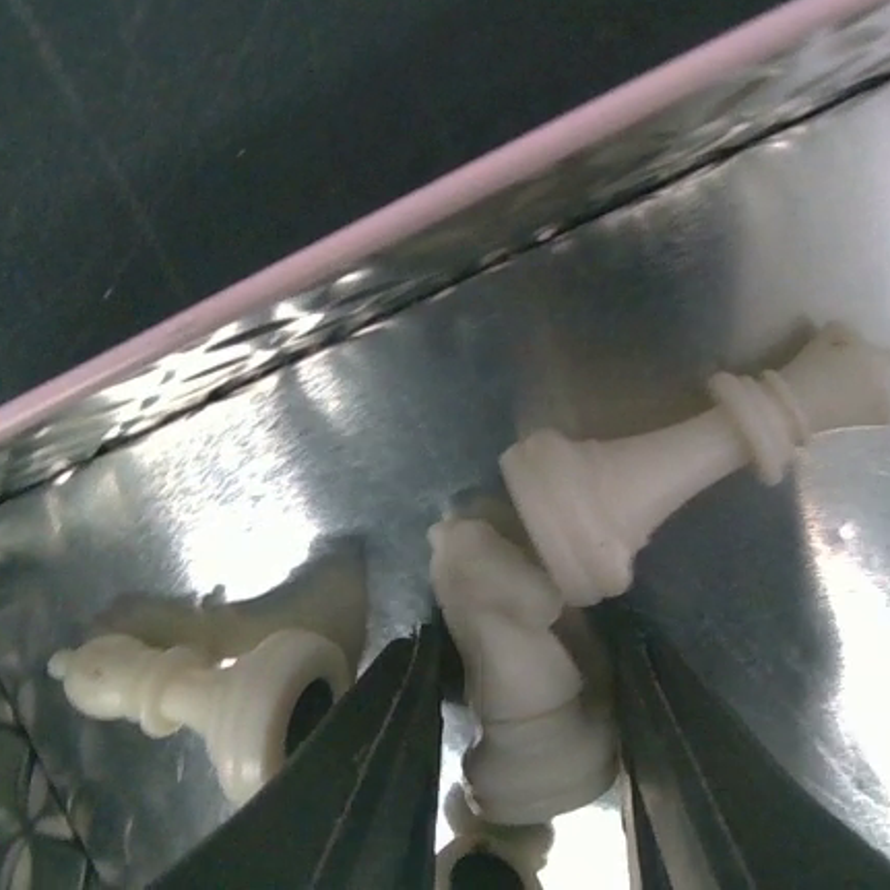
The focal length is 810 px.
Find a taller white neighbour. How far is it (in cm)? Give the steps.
Position in the image: (593, 498)
Opposite edges: (528, 532), (887, 394)
Size in pixels = √((887 − 528)² + (532 − 394)²) = 385 px
Real size ≈ 4.1 cm
Depth = focal length × real size ÷ size in pixels = 810 × 4.1 ÷ 385 = 8.6 cm
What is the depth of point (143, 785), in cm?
10.8
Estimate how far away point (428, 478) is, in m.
0.099
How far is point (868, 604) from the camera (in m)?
0.095
